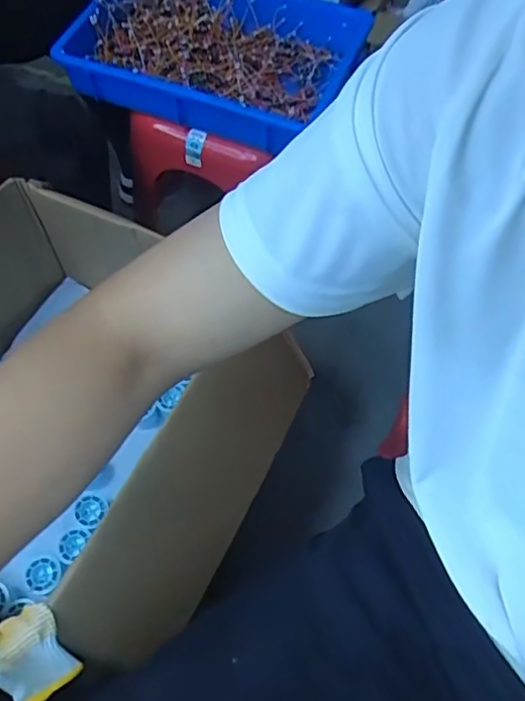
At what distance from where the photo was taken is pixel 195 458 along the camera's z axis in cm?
77.5

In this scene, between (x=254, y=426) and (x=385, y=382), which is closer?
(x=254, y=426)

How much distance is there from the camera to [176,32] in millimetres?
1045

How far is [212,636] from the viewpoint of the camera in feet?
1.74

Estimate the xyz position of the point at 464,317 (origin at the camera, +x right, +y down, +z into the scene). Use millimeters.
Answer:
(102, -16, 312)

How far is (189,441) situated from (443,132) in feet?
1.88

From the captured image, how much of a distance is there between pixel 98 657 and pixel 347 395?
0.68 m

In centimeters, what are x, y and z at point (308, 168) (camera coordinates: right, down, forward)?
(2.2, -8.7, 29.7)

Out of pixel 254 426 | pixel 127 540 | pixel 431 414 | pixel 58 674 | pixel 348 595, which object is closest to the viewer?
pixel 431 414

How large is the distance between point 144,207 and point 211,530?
0.91m

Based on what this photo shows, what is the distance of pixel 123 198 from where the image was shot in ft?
5.17

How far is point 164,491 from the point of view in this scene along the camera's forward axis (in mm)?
747

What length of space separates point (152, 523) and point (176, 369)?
44.3cm

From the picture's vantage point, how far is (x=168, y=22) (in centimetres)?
105.0

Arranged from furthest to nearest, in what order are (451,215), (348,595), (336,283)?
(348,595)
(336,283)
(451,215)

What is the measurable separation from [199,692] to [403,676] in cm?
17.3

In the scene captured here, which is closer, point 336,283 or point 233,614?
point 336,283

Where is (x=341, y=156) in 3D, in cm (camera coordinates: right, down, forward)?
(3.6, -8.9, 28.4)

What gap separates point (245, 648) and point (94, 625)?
0.25m

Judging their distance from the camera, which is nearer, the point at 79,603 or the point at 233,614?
the point at 233,614

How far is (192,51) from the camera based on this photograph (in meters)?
1.03

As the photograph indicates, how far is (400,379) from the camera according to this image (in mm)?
1214

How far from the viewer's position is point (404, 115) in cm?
26.4
